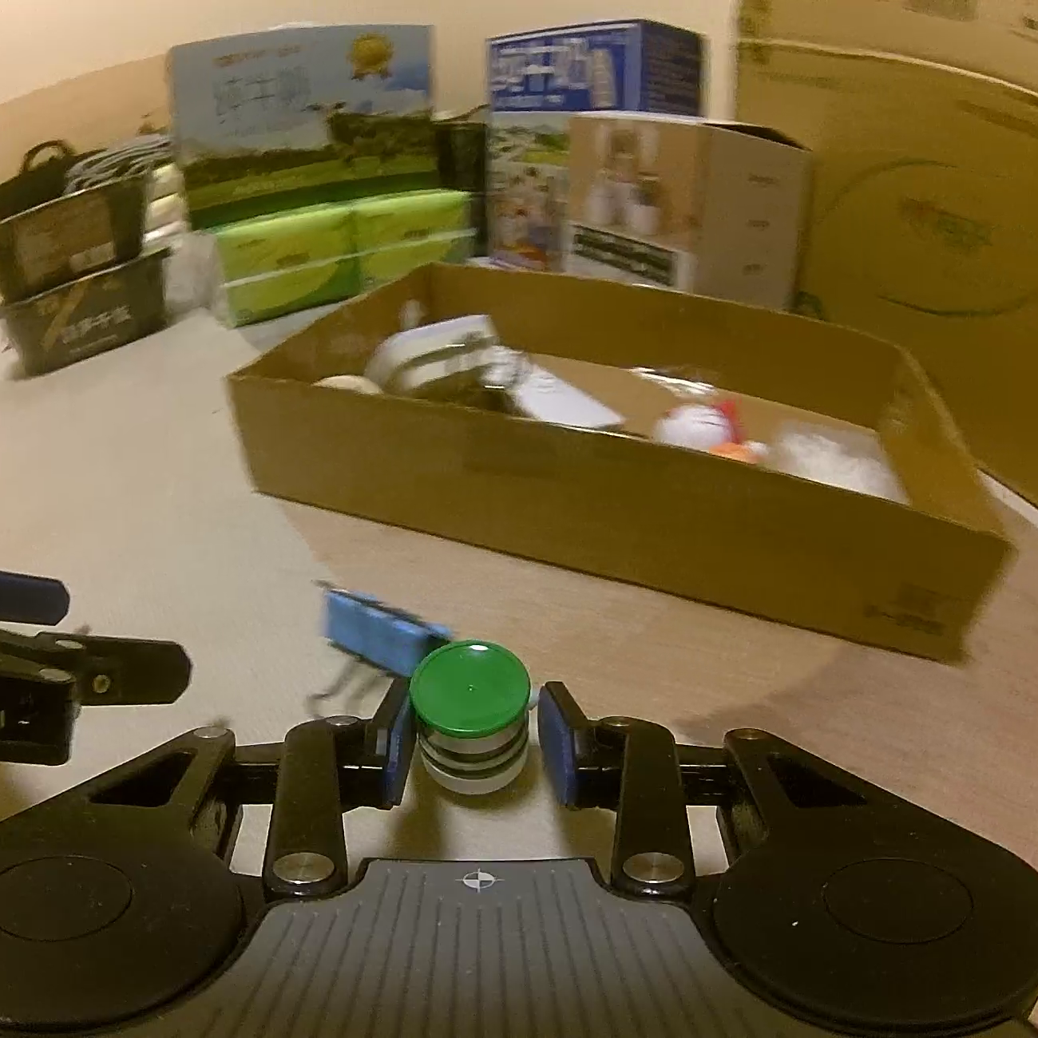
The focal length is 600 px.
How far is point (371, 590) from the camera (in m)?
0.236
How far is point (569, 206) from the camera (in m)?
0.399
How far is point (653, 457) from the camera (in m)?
0.192
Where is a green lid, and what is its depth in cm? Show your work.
Pixel: (468, 690)
Edge pixels: (410, 689), (529, 689)
Apparent size = 529 - 410 = 119 px
Actual size ≈ 2.7 cm
Distance = focal length · actual size / apparent size = 600 · 2.7 / 119 = 13.6 cm
